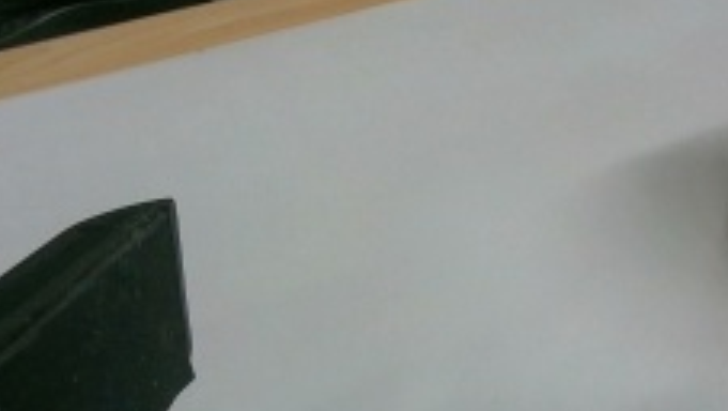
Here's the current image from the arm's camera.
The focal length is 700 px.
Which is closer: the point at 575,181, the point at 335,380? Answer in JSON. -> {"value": "point at 335,380"}
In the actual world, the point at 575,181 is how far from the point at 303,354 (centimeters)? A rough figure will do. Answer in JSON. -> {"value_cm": 13}
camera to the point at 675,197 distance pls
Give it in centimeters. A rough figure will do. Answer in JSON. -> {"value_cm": 27}
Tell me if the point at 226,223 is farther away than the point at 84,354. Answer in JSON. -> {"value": true}
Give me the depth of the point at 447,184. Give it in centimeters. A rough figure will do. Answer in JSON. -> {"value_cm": 29}
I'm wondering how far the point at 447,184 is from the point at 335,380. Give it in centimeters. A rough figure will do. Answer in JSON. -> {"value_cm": 10}
